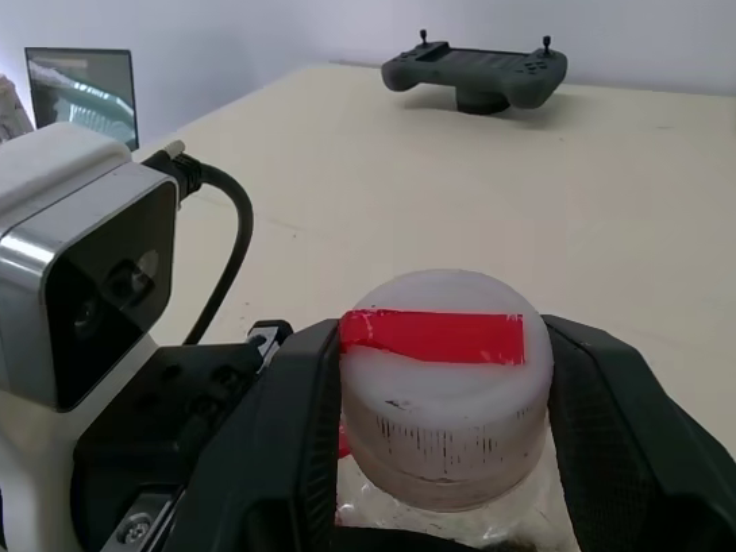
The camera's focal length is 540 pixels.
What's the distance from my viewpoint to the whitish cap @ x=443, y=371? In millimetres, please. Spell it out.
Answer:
Eighty-five millimetres
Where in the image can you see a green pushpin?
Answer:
Green pushpin not found
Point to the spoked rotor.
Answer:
Not visible
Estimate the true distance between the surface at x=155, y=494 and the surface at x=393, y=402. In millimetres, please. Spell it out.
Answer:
Sixty-four millimetres
